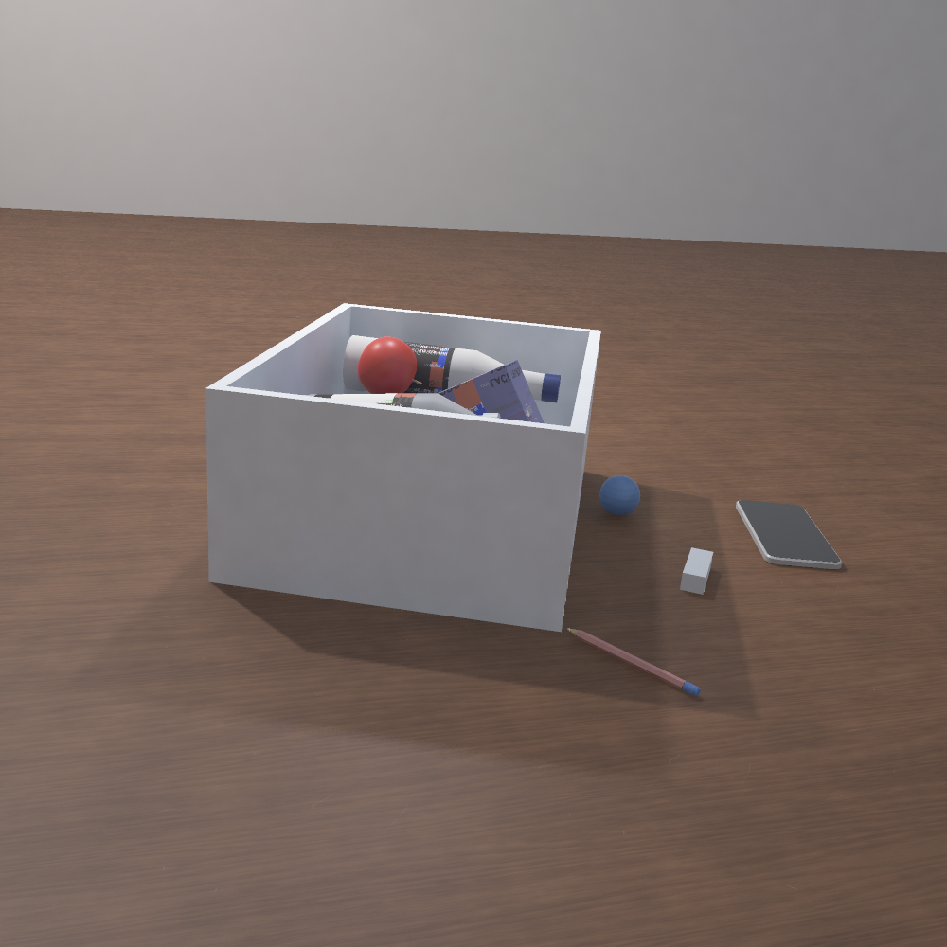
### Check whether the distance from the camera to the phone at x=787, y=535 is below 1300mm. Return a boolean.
true

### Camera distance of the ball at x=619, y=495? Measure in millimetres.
1024mm

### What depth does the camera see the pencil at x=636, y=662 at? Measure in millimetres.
754mm

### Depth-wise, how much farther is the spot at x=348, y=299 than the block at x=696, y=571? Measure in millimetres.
1191mm

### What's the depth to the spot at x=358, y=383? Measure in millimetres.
1066mm

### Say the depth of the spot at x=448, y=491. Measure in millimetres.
775mm

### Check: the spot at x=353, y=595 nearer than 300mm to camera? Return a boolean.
false

